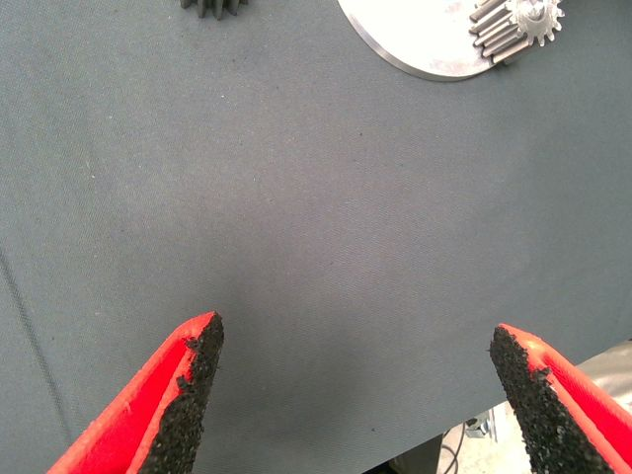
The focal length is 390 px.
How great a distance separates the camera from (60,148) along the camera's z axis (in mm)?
164

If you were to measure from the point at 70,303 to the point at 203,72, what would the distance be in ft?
0.398

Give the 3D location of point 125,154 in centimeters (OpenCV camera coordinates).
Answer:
(-8.9, -3.9, 17.2)

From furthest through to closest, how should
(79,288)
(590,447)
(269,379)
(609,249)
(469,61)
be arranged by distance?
1. (609,249)
2. (469,61)
3. (269,379)
4. (79,288)
5. (590,447)

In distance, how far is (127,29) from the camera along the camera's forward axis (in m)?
0.171

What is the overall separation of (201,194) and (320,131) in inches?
2.70

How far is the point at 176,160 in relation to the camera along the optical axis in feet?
0.587

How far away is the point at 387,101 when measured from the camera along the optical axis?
212 mm

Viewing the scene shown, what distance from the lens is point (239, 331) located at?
0.625 feet

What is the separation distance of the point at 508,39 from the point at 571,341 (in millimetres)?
200

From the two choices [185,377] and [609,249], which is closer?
[185,377]

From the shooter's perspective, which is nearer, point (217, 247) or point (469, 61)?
point (217, 247)

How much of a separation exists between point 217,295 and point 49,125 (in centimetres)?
10.3

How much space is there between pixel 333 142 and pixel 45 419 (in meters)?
0.184

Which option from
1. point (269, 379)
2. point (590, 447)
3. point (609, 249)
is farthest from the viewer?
point (609, 249)

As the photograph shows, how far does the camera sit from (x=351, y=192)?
0.207 metres

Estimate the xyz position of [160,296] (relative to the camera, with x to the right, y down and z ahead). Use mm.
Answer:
(-76, 26, 178)

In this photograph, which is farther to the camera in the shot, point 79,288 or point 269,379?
point 269,379

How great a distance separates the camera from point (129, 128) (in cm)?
17.2

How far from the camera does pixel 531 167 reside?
24.6cm

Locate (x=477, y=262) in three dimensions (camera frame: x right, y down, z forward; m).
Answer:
(0.095, 0.013, 0.235)

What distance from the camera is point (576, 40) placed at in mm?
255
